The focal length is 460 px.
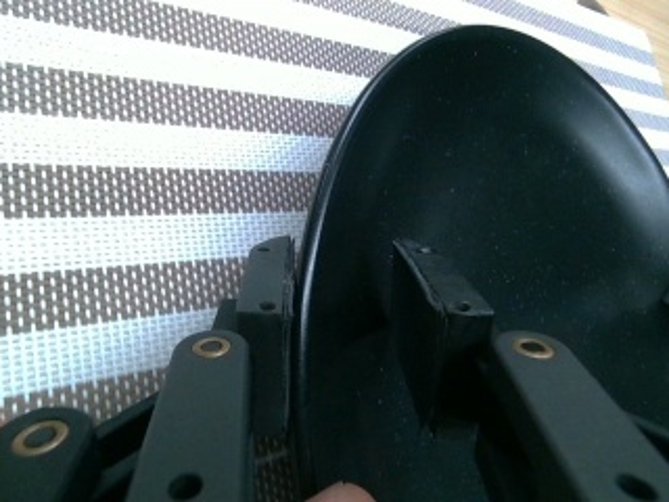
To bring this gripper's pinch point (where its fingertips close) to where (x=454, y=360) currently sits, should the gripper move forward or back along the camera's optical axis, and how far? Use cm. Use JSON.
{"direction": "back", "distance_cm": 3.8}

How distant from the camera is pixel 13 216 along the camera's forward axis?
8.5 centimetres

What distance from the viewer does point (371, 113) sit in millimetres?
103

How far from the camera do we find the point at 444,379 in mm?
77

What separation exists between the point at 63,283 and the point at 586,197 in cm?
19.0

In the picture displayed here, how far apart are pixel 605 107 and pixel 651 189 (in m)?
0.043

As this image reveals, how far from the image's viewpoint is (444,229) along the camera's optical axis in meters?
0.142

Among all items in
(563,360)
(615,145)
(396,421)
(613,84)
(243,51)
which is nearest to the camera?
(563,360)

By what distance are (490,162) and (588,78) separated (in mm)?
55

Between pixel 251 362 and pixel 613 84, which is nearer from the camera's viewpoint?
pixel 251 362

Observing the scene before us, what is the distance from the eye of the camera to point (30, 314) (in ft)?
0.272

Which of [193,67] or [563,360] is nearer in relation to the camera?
[563,360]

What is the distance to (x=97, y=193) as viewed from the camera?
94mm

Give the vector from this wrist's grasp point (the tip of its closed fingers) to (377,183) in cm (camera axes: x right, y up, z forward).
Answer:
(0.9, 2.5, 0.3)

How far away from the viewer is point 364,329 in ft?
0.339

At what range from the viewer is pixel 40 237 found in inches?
3.40

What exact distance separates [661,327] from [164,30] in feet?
0.713

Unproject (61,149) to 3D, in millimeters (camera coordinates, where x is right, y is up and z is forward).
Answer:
(-58, 22, 92)

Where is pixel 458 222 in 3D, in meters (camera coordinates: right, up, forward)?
(0.039, 0.009, 0.147)

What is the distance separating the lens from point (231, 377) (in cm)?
6.2

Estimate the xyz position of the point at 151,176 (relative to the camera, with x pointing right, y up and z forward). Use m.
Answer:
(-0.042, 0.017, 0.102)

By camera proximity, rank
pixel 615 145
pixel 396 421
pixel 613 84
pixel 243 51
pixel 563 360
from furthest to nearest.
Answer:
pixel 613 84, pixel 615 145, pixel 243 51, pixel 396 421, pixel 563 360

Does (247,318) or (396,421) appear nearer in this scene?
(247,318)

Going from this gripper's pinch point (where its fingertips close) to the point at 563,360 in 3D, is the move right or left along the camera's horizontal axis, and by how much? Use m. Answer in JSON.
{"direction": "right", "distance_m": 0.031}

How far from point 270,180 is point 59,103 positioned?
0.052 metres

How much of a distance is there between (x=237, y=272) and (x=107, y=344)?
33mm

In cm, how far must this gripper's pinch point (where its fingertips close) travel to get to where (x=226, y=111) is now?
5.3
